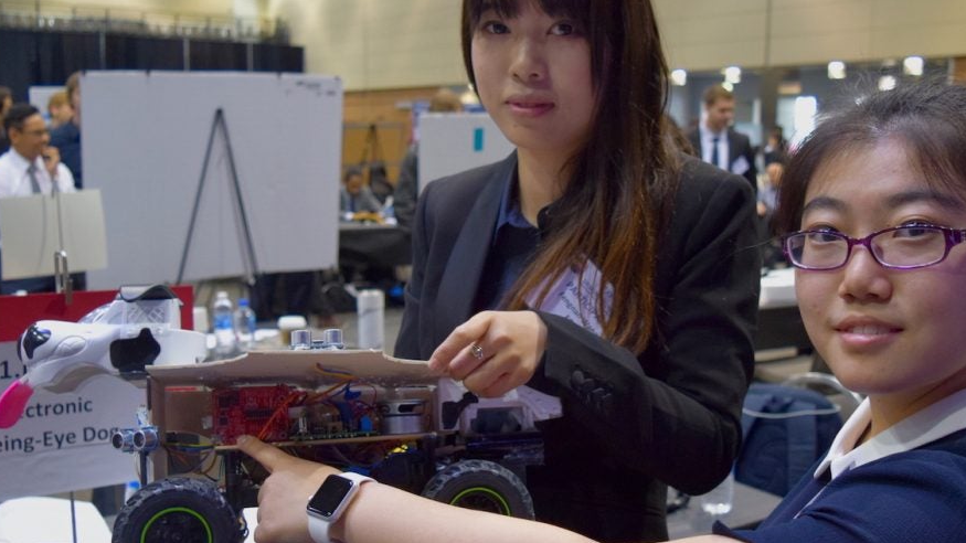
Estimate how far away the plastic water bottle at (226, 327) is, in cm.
337.9
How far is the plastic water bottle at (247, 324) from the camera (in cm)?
338.7
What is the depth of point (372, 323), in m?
2.918
